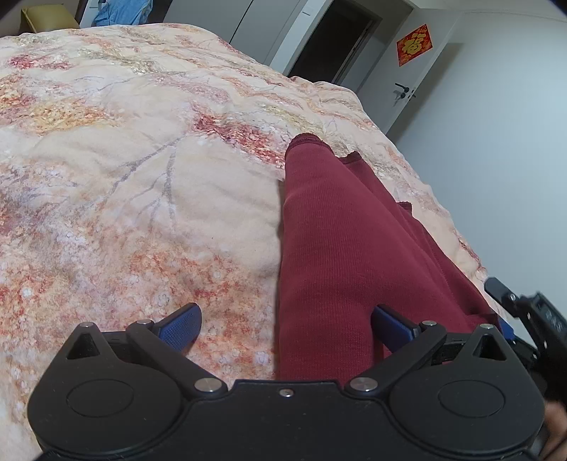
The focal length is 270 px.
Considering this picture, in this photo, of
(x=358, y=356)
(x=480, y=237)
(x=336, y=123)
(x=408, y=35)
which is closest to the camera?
(x=358, y=356)

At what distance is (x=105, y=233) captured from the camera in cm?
14.8

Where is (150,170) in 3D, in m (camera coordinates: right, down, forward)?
(-0.122, -0.067, 0.213)

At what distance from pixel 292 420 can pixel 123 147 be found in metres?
0.266

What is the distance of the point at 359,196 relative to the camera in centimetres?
19.5

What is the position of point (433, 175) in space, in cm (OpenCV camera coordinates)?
(117.9, -54.4, 182.6)

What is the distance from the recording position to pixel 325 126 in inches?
23.83

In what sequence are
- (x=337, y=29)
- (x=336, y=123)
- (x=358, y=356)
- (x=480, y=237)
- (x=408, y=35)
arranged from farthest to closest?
(x=337, y=29) → (x=408, y=35) → (x=480, y=237) → (x=336, y=123) → (x=358, y=356)

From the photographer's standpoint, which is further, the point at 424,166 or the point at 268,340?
the point at 424,166

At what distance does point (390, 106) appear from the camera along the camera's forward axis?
1.972 metres

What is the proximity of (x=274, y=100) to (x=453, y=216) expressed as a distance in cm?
154.6

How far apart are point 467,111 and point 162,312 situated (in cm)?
231.8

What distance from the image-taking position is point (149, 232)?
0.166m

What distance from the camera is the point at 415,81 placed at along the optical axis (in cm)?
170.9

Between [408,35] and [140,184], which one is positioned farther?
[408,35]

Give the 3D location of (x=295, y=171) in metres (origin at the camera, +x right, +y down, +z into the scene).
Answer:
(0.009, -0.062, 0.220)

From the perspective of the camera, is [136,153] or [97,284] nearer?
[97,284]

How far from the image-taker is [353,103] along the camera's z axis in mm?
1085

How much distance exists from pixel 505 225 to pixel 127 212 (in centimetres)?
171.4

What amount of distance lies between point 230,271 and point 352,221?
88mm

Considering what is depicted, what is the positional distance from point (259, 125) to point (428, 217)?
0.350 metres

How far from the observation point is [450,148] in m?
1.676

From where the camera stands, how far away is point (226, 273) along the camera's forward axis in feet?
0.570
